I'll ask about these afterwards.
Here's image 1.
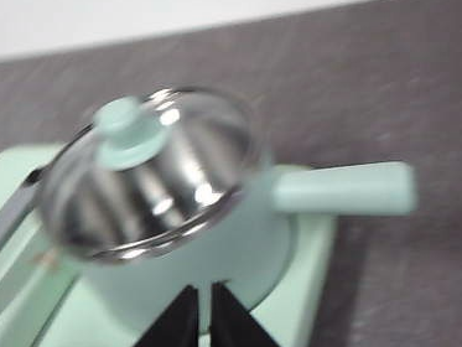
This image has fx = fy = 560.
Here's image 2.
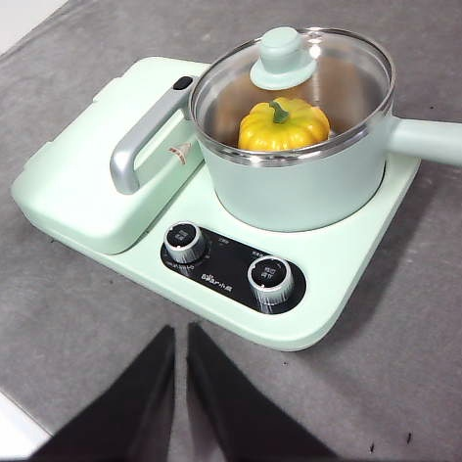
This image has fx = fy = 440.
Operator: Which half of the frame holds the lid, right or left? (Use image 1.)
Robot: left
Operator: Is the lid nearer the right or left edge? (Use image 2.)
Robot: right
